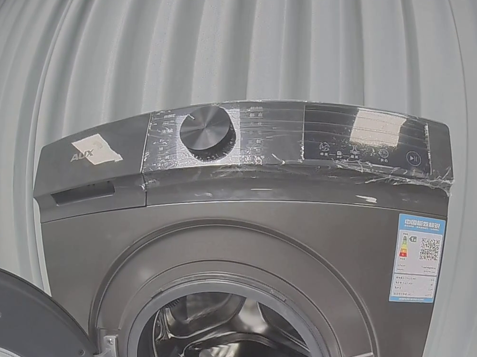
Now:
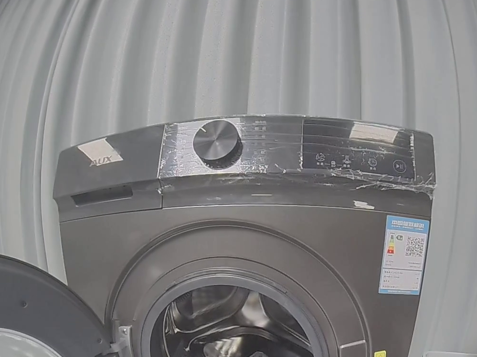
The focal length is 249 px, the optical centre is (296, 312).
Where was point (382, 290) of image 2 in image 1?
[392, 297]
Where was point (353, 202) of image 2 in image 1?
[361, 198]
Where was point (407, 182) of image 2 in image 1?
[422, 177]
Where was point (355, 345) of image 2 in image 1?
out of view
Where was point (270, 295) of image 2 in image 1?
[268, 303]
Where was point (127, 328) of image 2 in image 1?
[112, 338]
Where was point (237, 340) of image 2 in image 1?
[234, 346]
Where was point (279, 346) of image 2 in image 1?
[278, 352]
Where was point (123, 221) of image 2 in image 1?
[105, 221]
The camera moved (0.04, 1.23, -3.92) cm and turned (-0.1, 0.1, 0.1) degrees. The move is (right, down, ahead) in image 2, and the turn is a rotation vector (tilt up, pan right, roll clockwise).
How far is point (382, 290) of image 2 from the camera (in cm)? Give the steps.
Same point in image 1: (392, 297)
Lens distortion: small
Corrected for the turn = (392, 297) rotated by (0.1, -0.1, -0.1) degrees = (391, 296)
Parallax in x = 391 − 382 = 9 px, too small to triangulate
Depth ≈ 35.0 cm
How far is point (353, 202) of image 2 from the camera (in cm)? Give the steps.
Same point in image 1: (361, 198)
Lens distortion: too large to triangulate
Depth ≈ 30.7 cm
